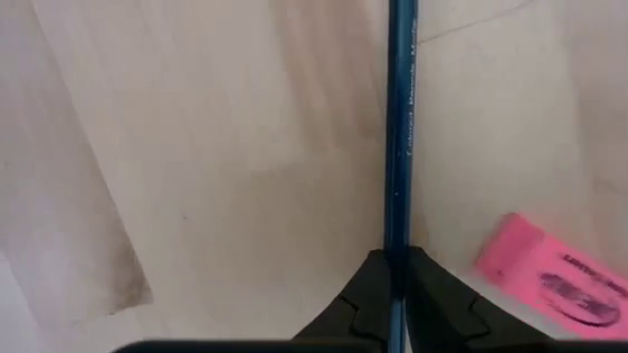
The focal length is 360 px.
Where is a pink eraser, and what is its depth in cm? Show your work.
Position in the image: (540, 272)
Endpoints: (553, 319), (589, 258)
Apparent size = √((589 - 553)² + (319 - 258)²) = 71 px
Actual size ≈ 2.0 cm
Distance from the camera = focal length × actual size / apparent size = 360 × 2.0 / 71 = 10.1 cm
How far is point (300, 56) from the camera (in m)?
0.08
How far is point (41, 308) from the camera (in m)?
0.10
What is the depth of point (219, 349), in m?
0.03
